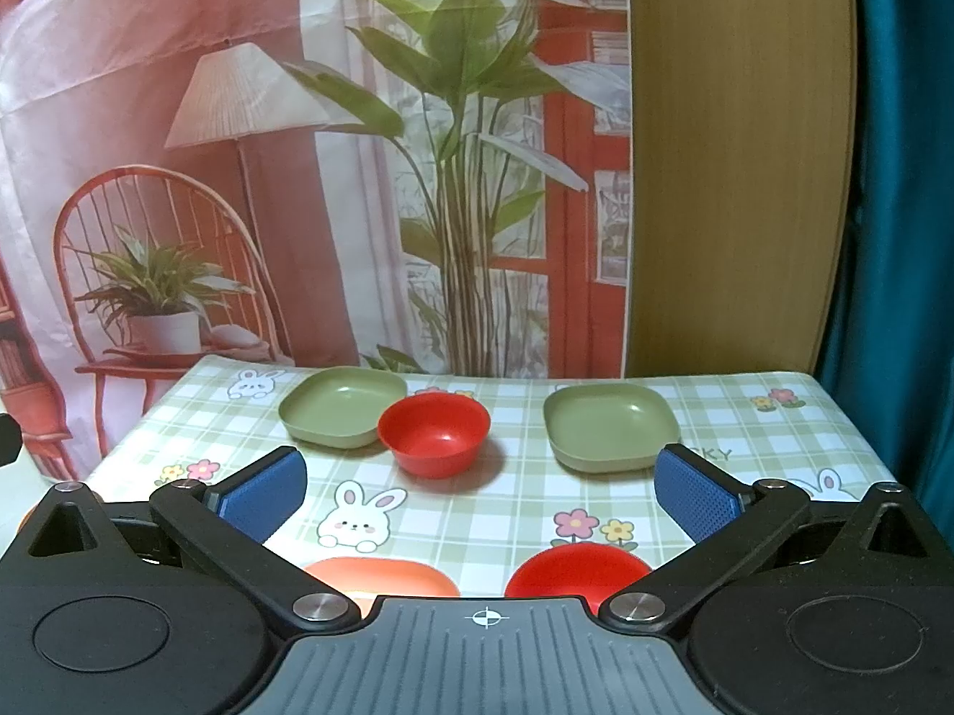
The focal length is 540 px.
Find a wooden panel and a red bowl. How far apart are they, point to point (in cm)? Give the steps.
Wooden panel: at (736, 107), depth ≈ 59.2 cm
Red bowl: at (434, 432), depth ≈ 59.4 cm
Difference in the image plane ≈ 54.6 cm
Depth difference = 59.4 − 59.2 = 0.2 cm
Total distance = √(difference in the image plane² + depth difference²) = √(54.6² + 0.2²) = 54.6 cm
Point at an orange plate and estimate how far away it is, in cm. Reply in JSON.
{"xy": [378, 581], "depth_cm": 40.7}
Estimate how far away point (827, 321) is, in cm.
67.6
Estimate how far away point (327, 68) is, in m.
0.589
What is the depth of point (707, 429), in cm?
59.4
